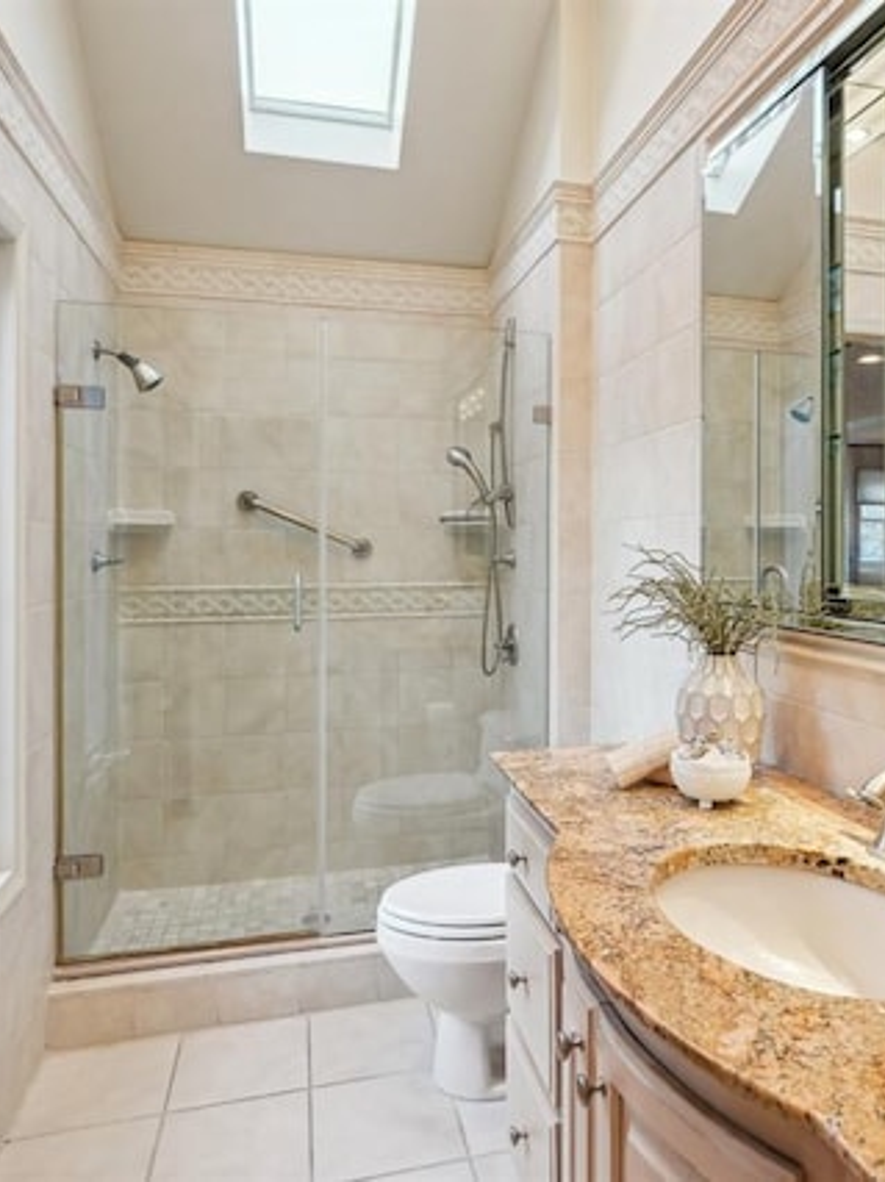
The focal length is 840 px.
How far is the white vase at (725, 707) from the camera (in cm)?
150.1
